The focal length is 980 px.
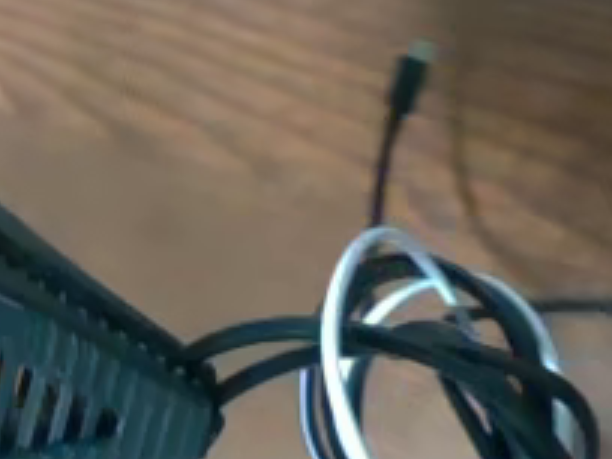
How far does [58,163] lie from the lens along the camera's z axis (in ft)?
1.592

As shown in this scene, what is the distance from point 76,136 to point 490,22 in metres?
0.215

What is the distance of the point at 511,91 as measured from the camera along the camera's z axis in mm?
344

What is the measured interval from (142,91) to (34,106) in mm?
72

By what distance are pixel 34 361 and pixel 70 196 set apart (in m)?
0.322

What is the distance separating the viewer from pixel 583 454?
28.7 cm

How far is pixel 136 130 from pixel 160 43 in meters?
0.041

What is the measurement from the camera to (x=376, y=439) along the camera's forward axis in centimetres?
34.1

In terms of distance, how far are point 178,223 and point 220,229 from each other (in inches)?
0.93

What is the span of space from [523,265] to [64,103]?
0.856 ft

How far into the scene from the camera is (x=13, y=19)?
1.759 ft

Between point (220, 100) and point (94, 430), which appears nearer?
point (94, 430)

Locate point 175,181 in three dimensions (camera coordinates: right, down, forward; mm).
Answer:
(-53, -20, 435)

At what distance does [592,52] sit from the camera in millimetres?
328

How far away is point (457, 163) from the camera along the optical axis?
35.0 cm

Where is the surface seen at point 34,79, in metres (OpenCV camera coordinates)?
(-0.128, -0.073, 0.513)

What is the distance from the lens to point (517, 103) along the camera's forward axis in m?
0.341

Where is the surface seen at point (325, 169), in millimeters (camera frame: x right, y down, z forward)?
(9, -23, 387)

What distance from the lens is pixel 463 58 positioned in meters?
0.361
